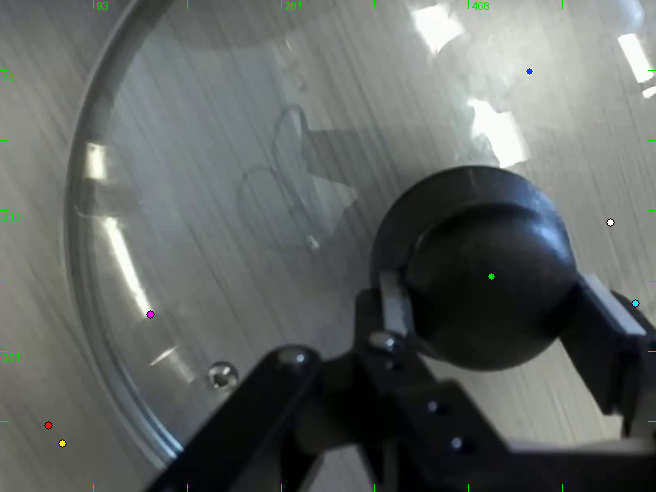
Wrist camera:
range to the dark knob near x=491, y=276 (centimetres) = 14.3
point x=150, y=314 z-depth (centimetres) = 21.4
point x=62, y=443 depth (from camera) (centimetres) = 22.4
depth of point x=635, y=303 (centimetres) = 21.4
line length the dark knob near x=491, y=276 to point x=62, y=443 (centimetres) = 17.2
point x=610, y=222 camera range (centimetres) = 20.7
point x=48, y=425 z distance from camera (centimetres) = 22.2
